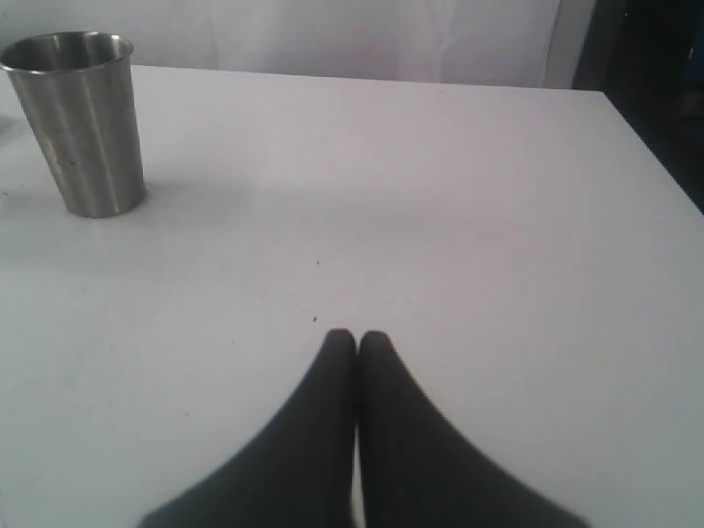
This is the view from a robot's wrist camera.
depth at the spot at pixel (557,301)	14.5 in
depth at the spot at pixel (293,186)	19.0 in
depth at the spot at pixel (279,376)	12.1 in
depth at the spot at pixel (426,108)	25.5 in
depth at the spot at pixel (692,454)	10.8 in
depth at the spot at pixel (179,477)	10.1 in
